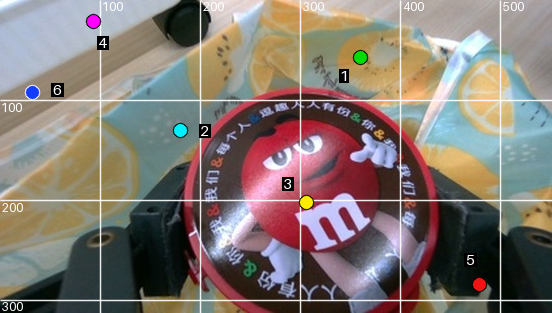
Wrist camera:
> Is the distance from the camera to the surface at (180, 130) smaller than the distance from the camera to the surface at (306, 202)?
no
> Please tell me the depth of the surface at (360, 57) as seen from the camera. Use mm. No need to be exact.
roughly 126 mm
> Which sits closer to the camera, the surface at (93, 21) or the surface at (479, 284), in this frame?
the surface at (479, 284)
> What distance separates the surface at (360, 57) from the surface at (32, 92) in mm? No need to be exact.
roughly 221 mm
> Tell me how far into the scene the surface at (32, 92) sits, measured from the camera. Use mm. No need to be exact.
roughly 197 mm
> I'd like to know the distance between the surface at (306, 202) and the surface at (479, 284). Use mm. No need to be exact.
roughly 46 mm
